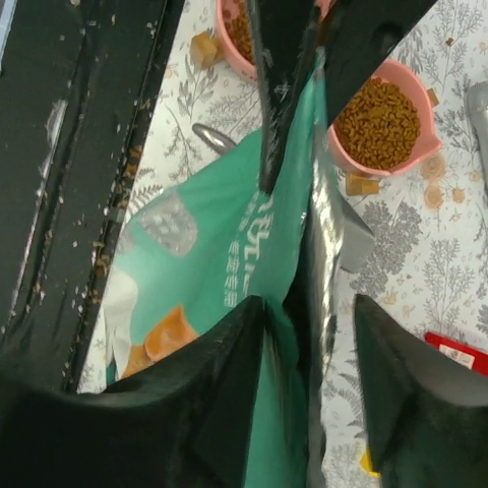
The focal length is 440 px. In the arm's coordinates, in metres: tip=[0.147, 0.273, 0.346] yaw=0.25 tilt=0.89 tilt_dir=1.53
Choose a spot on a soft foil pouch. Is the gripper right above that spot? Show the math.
Soft foil pouch: pixel (208, 246)
Going straight down, the gripper lands at: (307, 302)
Gap right in the picture ≈ -0.025 m
Gap up in the picture ≈ 0.017 m
Picture right, in the arm's axes = (cos(yaw), sin(yaw)) = (cos(0.25), sin(0.25)) = (0.969, 0.247)
Picture up, in the arm's axes = (-sin(yaw), cos(yaw)) = (-0.247, 0.969)
Move = gap right * picture right + gap up * picture up = -0.025 * (0.969, 0.247) + 0.017 * (-0.247, 0.969) = (-0.028, 0.010) m
Goal = tip + move = (0.147, 0.273) + (-0.028, 0.010) = (0.119, 0.283) m
Length of the move = sqrt((-0.028)^2 + 0.010^2) = 0.030 m
Lined up (within 0.02 m)? 0.030 >= 0.02, so no
